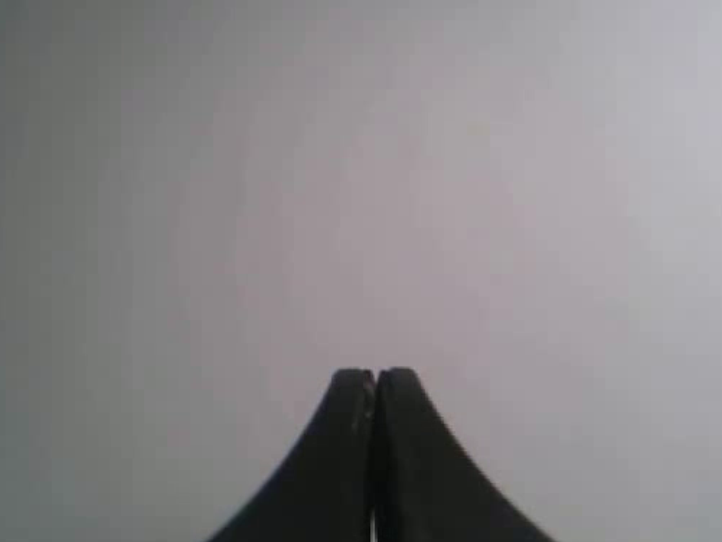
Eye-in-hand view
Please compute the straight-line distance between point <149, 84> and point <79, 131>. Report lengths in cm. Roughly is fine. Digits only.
5
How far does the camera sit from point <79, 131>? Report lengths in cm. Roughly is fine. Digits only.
39
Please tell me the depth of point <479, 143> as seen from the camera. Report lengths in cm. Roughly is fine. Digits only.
39
